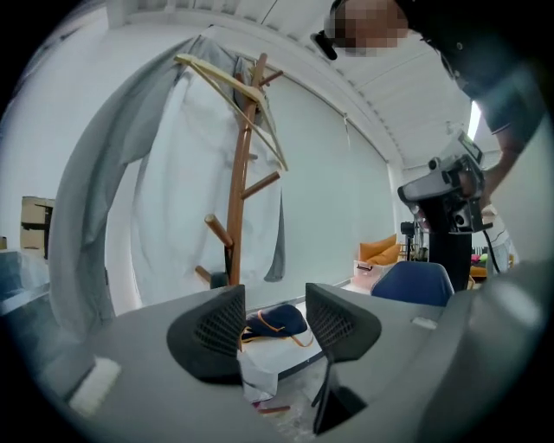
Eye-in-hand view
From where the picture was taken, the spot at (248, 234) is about 34.7cm away.
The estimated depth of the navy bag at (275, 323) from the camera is 60.0cm.
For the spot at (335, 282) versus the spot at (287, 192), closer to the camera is the spot at (287, 192).
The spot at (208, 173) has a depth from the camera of 25.9cm.
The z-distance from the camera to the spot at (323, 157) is 110.4cm.
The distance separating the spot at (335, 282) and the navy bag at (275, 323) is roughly 73.0cm.
